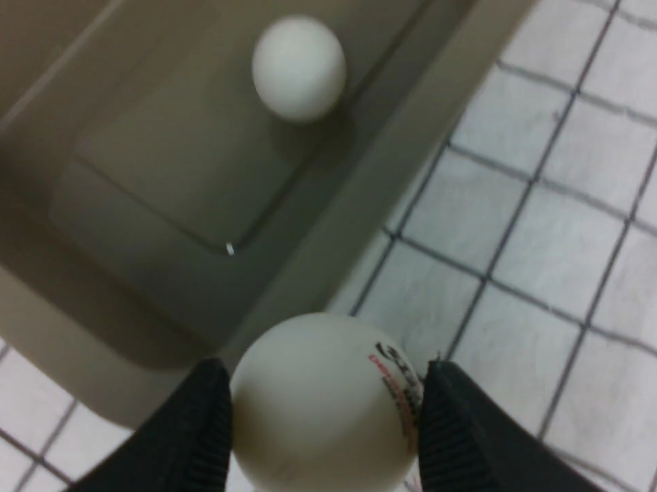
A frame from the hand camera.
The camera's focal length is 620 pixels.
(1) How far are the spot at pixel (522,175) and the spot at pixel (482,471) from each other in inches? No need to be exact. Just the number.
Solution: 8
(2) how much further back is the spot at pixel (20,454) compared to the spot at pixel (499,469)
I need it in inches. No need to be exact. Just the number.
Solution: 6
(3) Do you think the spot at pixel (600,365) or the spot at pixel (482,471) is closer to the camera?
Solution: spot at pixel (482,471)
